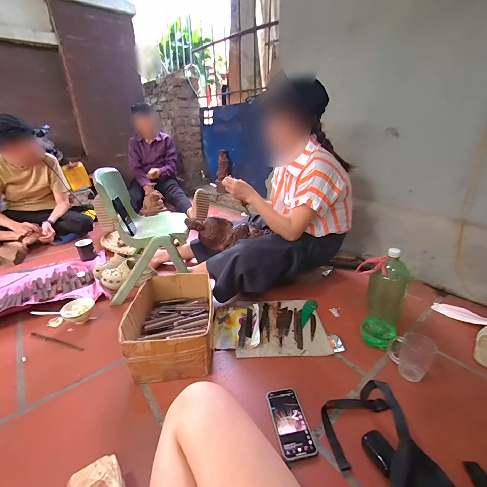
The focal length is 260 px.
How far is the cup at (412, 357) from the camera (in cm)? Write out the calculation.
Opposite edges: (425, 335), (402, 377)
Actual span ≈ 13.6 cm
Span in the image = √((425 - 402)² + (377 - 335)²) = 48 px
Depth = focal length × actual span / span in the image = 260 × 13.6 / 48 = 73.7 cm
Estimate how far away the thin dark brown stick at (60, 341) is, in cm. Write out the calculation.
Opposite edges: (30, 333), (83, 349)
Actual span ≈ 18.7 cm
Span in the image = √((83 - 30)² + (349 - 333)²) = 55 px
Depth = focal length × actual span / span in the image = 260 × 18.7 / 55 = 88.4 cm
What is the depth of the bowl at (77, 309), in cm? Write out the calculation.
Opposite edges: (59, 311), (93, 311)
Actual span ≈ 12.0 cm
Span in the image = 93 - 59 = 34 px
Depth = focal length × actual span / span in the image = 260 × 12.0 / 34 = 91.8 cm
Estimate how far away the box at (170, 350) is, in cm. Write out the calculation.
Opposite edges: (168, 274), (168, 381)
Actual span ≈ 34.3 cm
Span in the image = 381 - 274 = 107 px
Depth = focal length × actual span / span in the image = 260 × 34.3 / 107 = 83.3 cm
